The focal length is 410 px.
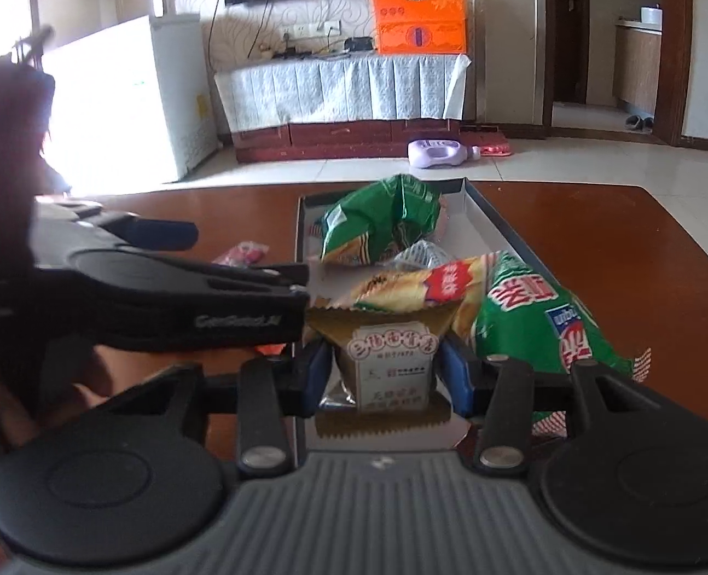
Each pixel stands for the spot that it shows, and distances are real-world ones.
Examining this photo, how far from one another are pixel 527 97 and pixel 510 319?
7.663 ft

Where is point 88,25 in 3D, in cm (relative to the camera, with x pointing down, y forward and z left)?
(-170.3, 191.1, 189.1)

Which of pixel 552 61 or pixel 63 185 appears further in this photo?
pixel 552 61

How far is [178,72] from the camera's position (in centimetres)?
179.9

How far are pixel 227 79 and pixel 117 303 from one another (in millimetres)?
2074

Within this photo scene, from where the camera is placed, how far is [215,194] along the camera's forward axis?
1.766ft

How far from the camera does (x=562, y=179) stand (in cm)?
160.7

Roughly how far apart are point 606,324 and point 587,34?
3748mm

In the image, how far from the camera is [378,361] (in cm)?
11.1

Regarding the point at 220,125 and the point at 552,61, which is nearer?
the point at 552,61

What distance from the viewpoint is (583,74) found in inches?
113.56

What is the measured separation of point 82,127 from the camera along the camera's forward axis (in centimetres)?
183.9

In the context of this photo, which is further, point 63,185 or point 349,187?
point 63,185

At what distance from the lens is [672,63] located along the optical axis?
173.4 centimetres

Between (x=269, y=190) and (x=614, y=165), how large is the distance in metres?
1.935

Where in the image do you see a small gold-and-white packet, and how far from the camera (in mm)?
[389,370], 112 mm

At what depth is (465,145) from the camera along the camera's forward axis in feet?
6.123

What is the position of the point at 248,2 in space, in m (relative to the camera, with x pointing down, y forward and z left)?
(-1.638, 1.897, 0.661)
